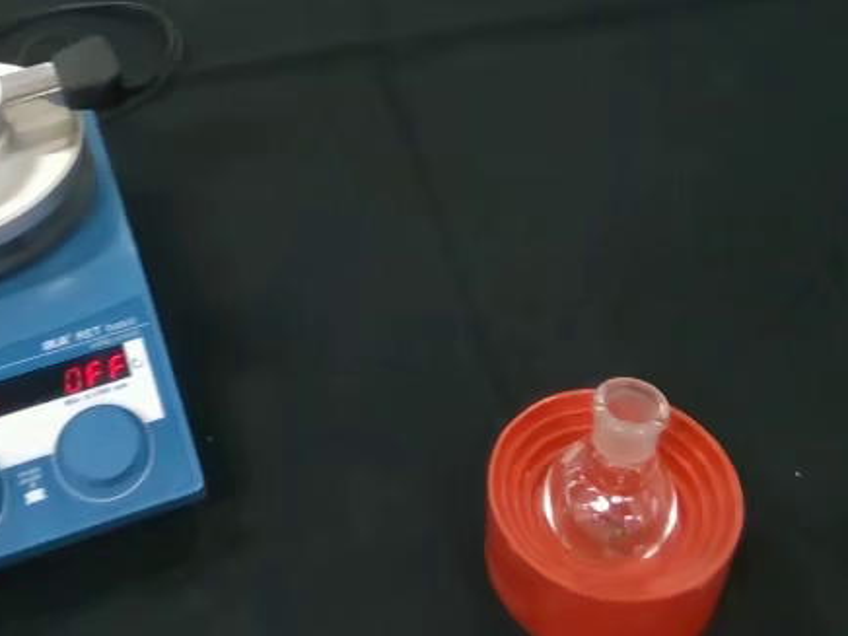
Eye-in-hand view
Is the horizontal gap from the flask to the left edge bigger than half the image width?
Yes.
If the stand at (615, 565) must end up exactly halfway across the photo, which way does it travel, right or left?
Left.
